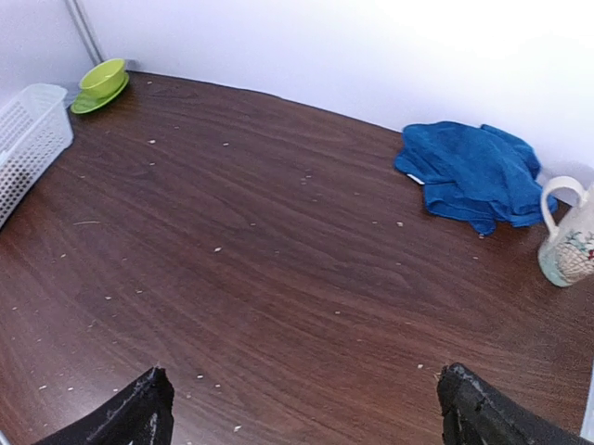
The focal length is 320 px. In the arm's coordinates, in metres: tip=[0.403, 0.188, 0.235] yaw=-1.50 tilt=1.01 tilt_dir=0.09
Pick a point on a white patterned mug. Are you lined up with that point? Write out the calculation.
White patterned mug: pixel (566, 254)
Where the gripper would land if it went straight down: (313, 401)
Gap right in the image ≈ 0.305 m
Gap up in the image ≈ 0.115 m
Image right, in the arm's axes = (cos(yaw), sin(yaw)) = (cos(-1.50), sin(-1.50)) = (0.071, -0.997)
Image up, in the arm's axes = (-sin(yaw), cos(yaw)) = (0.997, 0.071)
Move = gap right * image right + gap up * image up = 0.305 * (0.071, -0.997) + 0.115 * (0.997, 0.071) = (0.136, -0.296) m
New position = tip + move = (0.403, 0.188) + (0.136, -0.296) = (0.539, -0.108) m
Distance to move = sqrt(0.136^2 + (-0.296)^2) = 0.326 m
Lined up (within 0.02 m)? 0.326 >= 0.02, so no
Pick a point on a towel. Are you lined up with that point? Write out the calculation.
Towel: pixel (477, 171)
Where the gripper would land if it went straight down: (313, 401)
Gap right in the image ≈ 0.215 m
Gap up in the image ≈ 0.240 m
Image right, in the arm's axes = (cos(yaw), sin(yaw)) = (cos(-1.50), sin(-1.50)) = (0.071, -0.997)
Image up, in the arm's axes = (-sin(yaw), cos(yaw)) = (0.997, 0.071)
Move = gap right * image right + gap up * image up = 0.215 * (0.071, -0.997) + 0.240 * (0.997, 0.071) = (0.255, -0.197) m
New position = tip + move = (0.403, 0.188) + (0.255, -0.197) = (0.658, -0.009) m
Distance to move = sqrt(0.255^2 + (-0.197)^2) = 0.322 m
Lined up (within 0.02 m)? 0.322 >= 0.02, so no
